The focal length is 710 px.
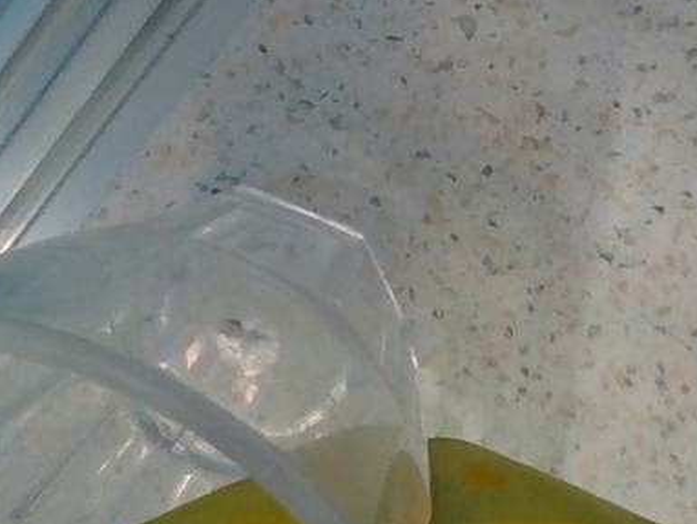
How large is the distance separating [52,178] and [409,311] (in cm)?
9.6

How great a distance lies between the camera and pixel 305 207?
0.167 meters

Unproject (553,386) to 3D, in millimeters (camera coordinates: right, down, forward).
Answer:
(48, 29, 166)

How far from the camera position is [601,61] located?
148 millimetres

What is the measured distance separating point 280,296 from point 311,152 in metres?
0.035

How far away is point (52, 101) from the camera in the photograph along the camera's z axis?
0.181 metres

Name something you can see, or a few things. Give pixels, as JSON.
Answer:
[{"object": "held clear cup", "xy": [174, 347]}]

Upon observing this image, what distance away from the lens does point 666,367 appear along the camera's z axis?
16.1 centimetres

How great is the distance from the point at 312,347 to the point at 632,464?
3.18 inches

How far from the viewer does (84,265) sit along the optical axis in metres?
0.175

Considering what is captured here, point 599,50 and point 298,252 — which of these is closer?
point 599,50

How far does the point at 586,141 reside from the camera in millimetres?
152

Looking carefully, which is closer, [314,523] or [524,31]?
[314,523]

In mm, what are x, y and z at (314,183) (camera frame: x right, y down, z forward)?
(-8, -18, 165)

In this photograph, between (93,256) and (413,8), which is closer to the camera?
(413,8)

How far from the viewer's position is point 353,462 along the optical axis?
0.084 m

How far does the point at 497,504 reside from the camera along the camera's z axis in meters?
0.073

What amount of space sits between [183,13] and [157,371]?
0.084 metres
